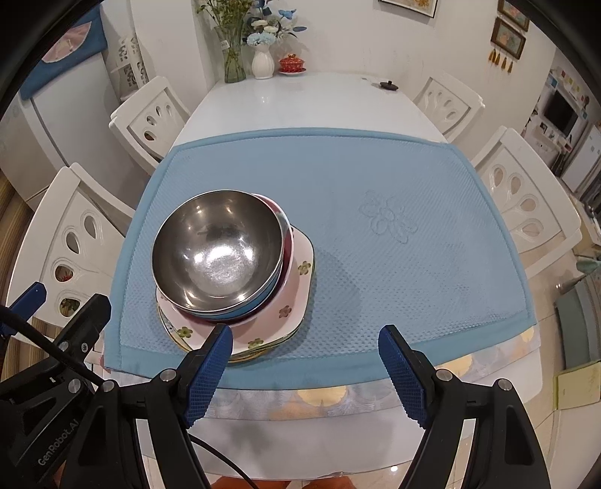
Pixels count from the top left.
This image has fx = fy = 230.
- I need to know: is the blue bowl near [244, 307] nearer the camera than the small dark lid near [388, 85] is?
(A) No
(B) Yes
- B
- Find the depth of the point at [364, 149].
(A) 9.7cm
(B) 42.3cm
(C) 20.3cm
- B
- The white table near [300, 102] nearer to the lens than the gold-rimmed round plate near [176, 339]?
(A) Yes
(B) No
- B
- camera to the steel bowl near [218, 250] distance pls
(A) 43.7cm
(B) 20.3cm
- B
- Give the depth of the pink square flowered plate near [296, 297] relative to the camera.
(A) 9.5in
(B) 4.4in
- A
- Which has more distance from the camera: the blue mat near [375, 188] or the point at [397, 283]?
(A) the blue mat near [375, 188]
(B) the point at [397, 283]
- A
